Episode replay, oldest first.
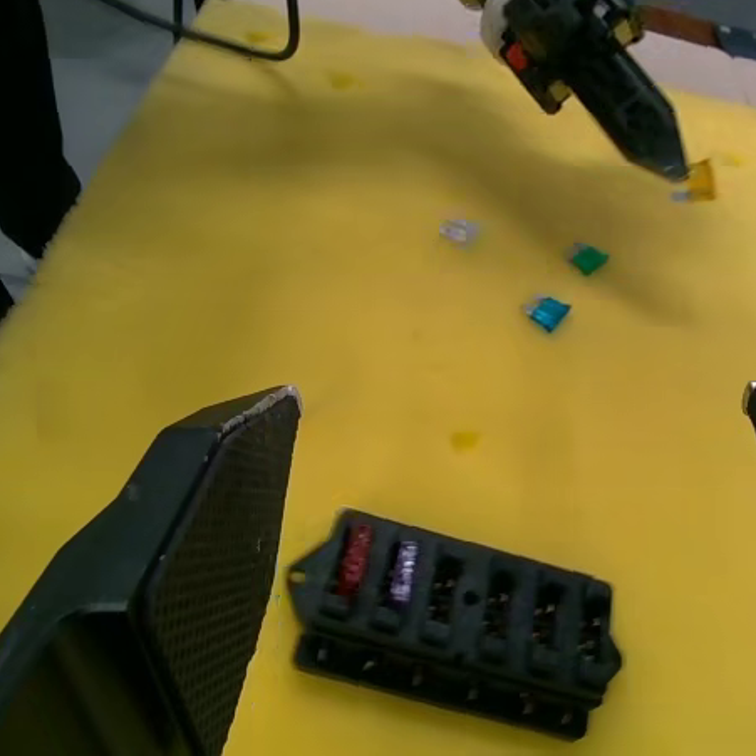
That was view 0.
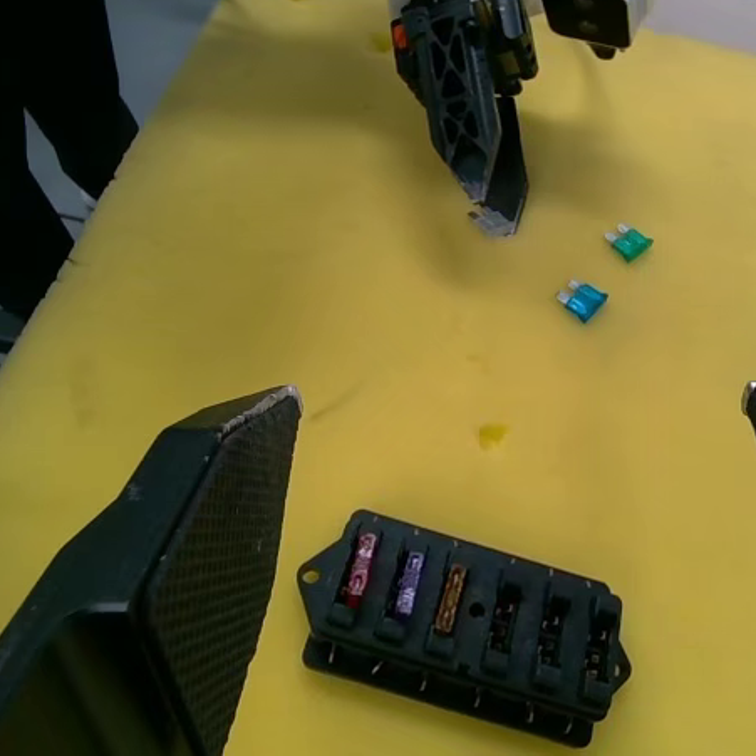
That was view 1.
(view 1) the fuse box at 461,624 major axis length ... 10.9 cm
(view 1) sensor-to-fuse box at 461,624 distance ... 18.9 cm
